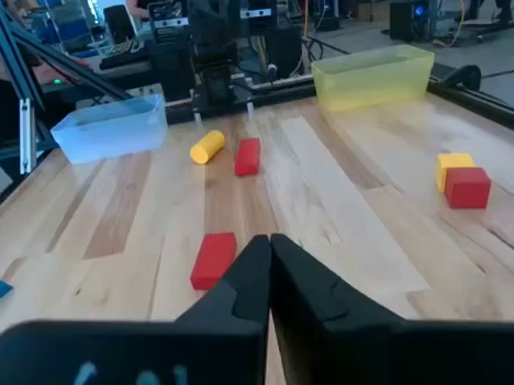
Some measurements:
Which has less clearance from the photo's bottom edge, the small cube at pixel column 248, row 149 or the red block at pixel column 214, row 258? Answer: The red block
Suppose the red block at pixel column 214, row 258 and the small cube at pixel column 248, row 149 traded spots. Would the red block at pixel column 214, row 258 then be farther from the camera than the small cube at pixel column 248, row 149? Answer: Yes
